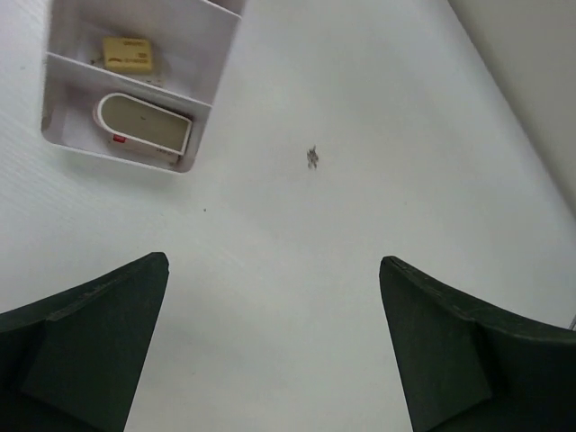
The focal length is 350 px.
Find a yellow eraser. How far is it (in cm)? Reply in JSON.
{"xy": [126, 52], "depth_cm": 25.1}
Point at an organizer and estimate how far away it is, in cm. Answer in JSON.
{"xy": [180, 45], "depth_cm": 25.7}
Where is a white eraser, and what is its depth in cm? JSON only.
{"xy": [144, 126], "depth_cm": 24.6}
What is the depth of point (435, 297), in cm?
9.6
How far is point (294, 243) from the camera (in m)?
0.365
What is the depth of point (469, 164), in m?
0.461
